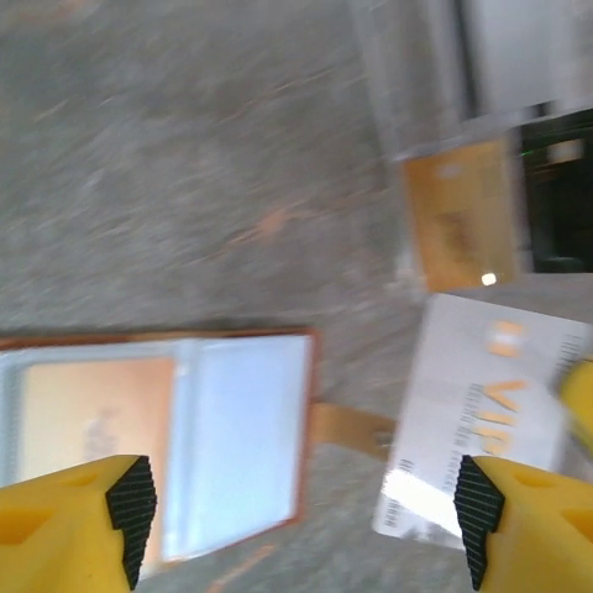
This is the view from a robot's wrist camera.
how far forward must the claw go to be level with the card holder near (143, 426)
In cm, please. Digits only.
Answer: 7.7
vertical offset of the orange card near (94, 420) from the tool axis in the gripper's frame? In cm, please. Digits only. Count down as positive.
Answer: 4.4
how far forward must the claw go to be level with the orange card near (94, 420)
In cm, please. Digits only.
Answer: 6.8
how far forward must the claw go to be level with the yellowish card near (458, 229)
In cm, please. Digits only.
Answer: 20.5
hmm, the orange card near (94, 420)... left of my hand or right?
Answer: left
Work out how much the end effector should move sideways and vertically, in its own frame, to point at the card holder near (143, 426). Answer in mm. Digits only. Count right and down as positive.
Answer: (-62, 55)
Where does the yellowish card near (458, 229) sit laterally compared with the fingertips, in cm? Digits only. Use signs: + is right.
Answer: 9.0
